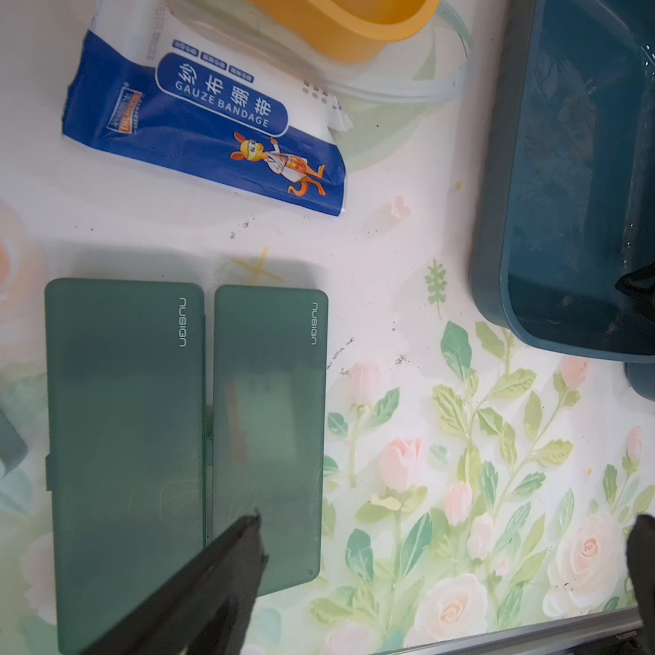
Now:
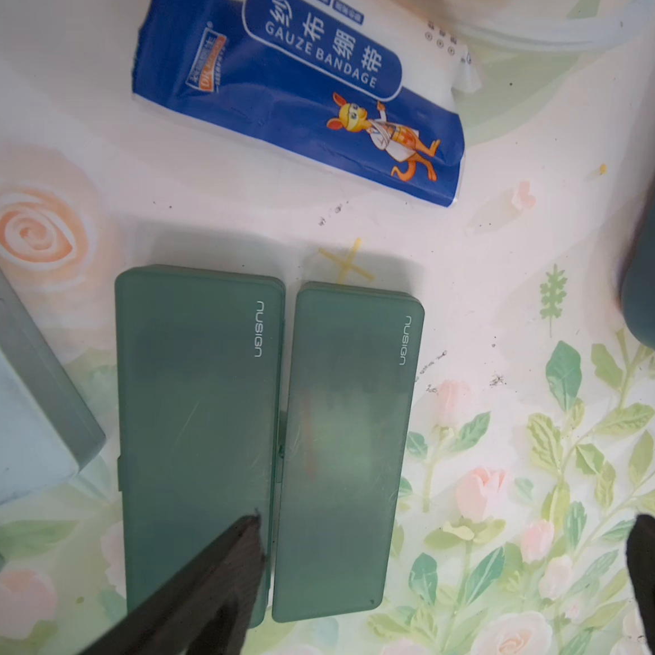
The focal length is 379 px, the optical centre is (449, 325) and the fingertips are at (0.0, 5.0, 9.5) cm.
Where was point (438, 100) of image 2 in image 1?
[318, 135]
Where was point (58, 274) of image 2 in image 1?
out of view
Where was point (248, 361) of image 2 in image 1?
[173, 353]
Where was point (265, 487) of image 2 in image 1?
[197, 468]
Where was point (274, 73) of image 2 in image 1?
[183, 118]
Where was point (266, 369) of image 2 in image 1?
[191, 362]
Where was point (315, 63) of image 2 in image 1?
[217, 110]
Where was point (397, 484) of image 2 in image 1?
[322, 457]
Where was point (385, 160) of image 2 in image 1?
[282, 181]
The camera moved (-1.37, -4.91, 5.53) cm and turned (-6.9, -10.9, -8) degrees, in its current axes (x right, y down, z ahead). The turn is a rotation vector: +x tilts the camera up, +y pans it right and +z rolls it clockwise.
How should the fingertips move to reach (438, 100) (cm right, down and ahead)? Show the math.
Same point in image 1: (318, 135)
Lens distortion: small, but non-square pixels can throw off triangulation
Depth by eye ≈ 17.7 cm
Right of the camera ≈ -0.5 cm
Down from the camera ≈ -9.8 cm
From the fingertips = (right, down, depth) − fingertips = (-0.5, -9.8, 17.7) − (0.0, 5.0, 9.5) = (-0.5, -14.8, 8.2) cm
Is that point where the fingertips would close? no
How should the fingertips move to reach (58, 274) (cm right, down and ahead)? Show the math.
Same point in image 1: out of view, so can't triangulate
Depth by eye ≈ 17.6 cm
Right of the camera ≈ -18.2 cm
Down from the camera ≈ -2.2 cm
From the fingertips = (right, down, depth) − fingertips = (-18.2, -2.2, 17.6) − (0.0, 5.0, 9.5) = (-18.2, -7.2, 8.1) cm
Is that point where the fingertips would close? no
